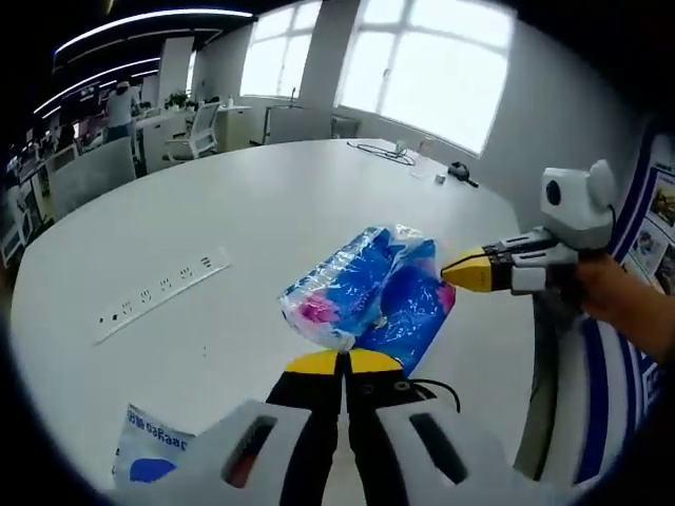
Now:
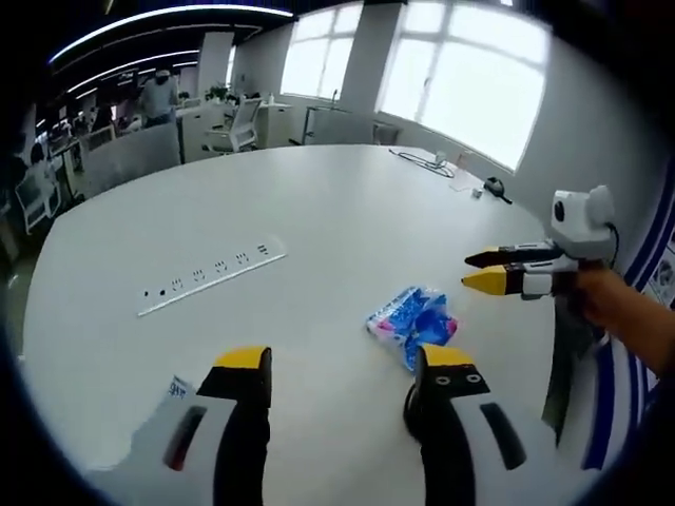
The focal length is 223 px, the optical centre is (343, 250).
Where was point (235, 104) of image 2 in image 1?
[194, 110]
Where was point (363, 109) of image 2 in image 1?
[322, 104]
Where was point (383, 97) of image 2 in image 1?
[342, 91]
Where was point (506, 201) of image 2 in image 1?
[472, 185]
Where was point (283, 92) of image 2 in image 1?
[243, 94]
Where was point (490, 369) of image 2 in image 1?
[466, 368]
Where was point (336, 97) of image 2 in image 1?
[295, 95]
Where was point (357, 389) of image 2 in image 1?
hidden
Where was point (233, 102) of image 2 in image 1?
[192, 108]
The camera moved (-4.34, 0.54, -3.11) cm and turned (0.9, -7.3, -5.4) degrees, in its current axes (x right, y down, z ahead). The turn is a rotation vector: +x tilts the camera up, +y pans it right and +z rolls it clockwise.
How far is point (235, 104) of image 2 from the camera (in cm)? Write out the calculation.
Same point in image 1: (194, 110)
Lens distortion: too large to triangulate
Depth by eye ≈ 229.5 cm
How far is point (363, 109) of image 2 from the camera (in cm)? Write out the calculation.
Same point in image 1: (322, 104)
Lens distortion: too large to triangulate
Depth by eye ≈ 238.0 cm
